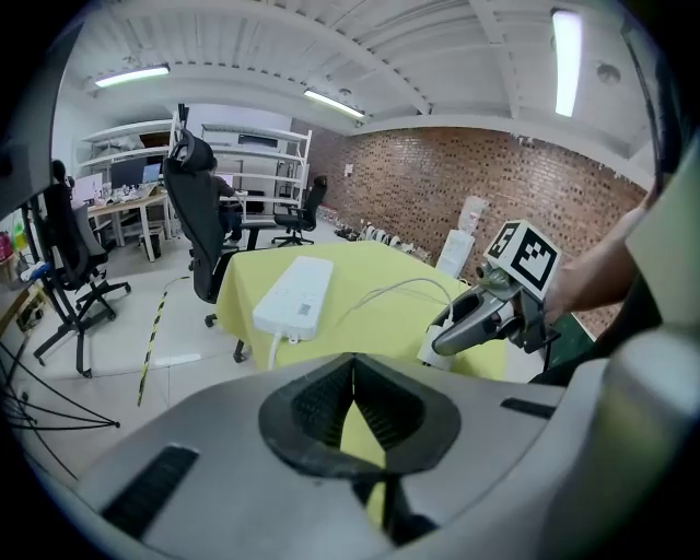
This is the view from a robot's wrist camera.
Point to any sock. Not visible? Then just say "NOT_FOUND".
NOT_FOUND
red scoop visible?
nope
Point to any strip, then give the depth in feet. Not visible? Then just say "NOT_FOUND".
(293, 294), 0.8ft
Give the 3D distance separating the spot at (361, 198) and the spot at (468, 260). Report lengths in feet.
8.4ft
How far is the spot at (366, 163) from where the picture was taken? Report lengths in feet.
10.6ft
